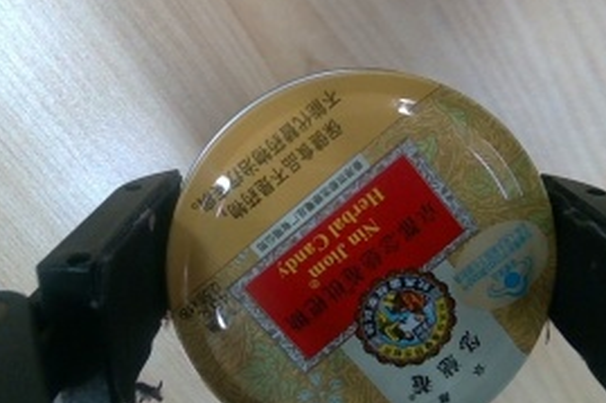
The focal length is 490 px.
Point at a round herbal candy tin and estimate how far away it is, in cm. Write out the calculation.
Location: (361, 253)
Opposite edges: (167, 260), (553, 260)
Size in the image = 553 - 167 = 386 px
Real size ≈ 6.8 cm
Depth = focal length * real size / size in the image = 490 * 6.8 / 386 = 8.6 cm
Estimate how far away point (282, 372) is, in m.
0.085
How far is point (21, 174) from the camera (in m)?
0.158
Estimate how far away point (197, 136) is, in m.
0.162
